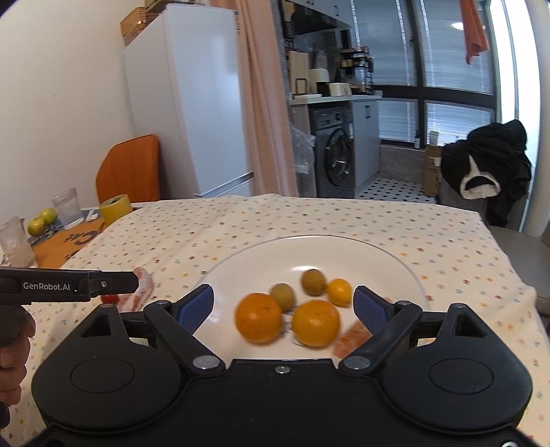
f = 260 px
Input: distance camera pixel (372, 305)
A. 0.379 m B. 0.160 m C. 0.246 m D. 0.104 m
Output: D. 0.104 m
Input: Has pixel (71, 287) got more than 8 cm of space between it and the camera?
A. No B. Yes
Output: B. Yes
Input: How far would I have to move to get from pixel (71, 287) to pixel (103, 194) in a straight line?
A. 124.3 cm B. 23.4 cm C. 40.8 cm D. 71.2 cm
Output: A. 124.3 cm
